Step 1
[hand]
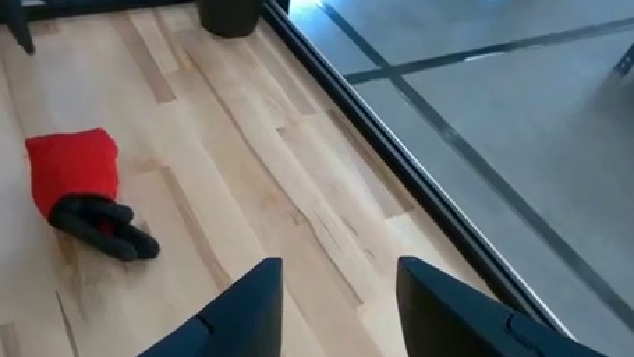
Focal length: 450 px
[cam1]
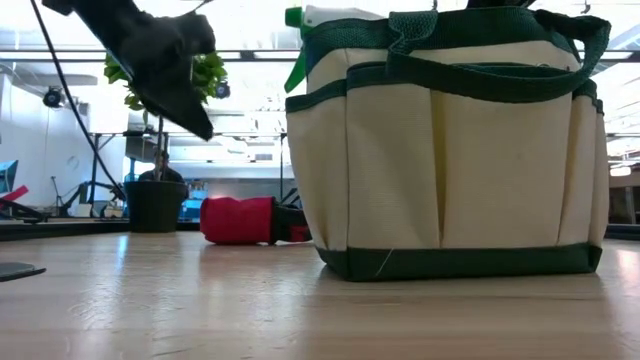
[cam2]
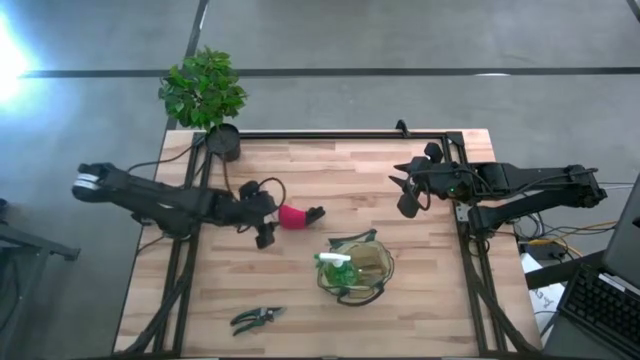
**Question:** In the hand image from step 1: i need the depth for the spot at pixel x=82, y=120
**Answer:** about 1.6 ft

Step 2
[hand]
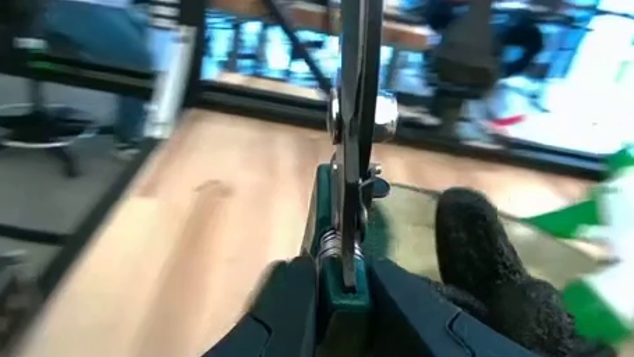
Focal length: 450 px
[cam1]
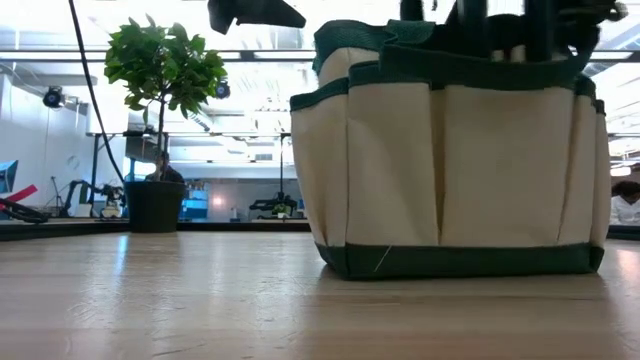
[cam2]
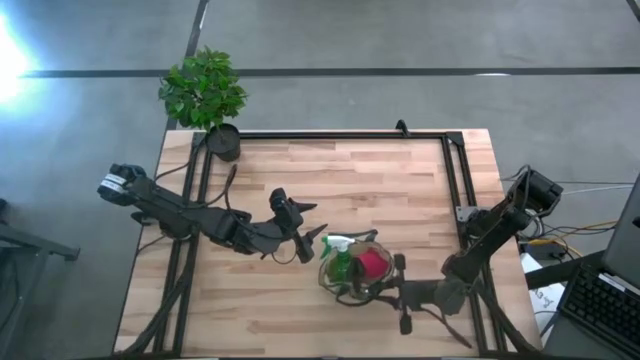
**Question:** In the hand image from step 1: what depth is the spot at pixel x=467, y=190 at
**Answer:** about 5.8 ft

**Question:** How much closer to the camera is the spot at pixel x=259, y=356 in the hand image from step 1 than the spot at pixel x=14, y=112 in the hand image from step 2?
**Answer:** 6.4 ft

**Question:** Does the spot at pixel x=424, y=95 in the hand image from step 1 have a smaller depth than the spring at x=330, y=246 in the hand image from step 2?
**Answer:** nope

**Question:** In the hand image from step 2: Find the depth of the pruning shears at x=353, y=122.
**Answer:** about 0.3 ft

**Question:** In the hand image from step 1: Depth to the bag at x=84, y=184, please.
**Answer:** about 1.2 ft

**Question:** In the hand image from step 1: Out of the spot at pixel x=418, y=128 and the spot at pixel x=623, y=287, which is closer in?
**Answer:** the spot at pixel x=623, y=287

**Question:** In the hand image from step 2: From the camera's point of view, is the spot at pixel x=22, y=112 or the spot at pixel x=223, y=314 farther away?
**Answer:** the spot at pixel x=22, y=112

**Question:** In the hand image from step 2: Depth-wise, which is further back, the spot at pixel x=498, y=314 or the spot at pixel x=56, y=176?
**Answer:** the spot at pixel x=56, y=176

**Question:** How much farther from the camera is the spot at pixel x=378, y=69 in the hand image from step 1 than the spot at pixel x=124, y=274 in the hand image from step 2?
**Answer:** 6.0 ft

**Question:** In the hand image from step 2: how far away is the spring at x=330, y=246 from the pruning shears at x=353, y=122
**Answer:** about 0.1 ft

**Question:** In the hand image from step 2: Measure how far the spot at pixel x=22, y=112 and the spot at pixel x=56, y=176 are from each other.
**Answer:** about 1.5 ft

